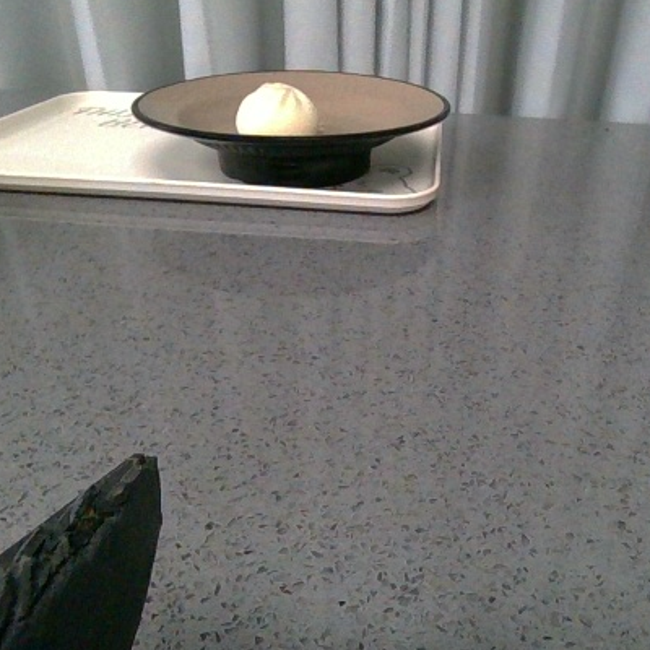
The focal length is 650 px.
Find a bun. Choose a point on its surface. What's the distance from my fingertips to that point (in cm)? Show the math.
Where the fingertips would meet: at (407, 475), depth: about 10.0 cm
Bun: at (273, 106), depth: about 43.2 cm
Forward = object depth - fingertip depth = 43.2 - 10.0 = 33.2 cm
Right of the fingertips: about -6.3 cm
Down from the fingertips: about -17.2 cm
Distance = sqrt(forward^2 + right^2 + down^2) = sqrt(33.2^2 + (-6.3)^2 + (-17.2)^2) = 37.9 cm
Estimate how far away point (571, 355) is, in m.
0.273
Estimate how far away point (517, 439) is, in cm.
22.5
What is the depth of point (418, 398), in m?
0.244
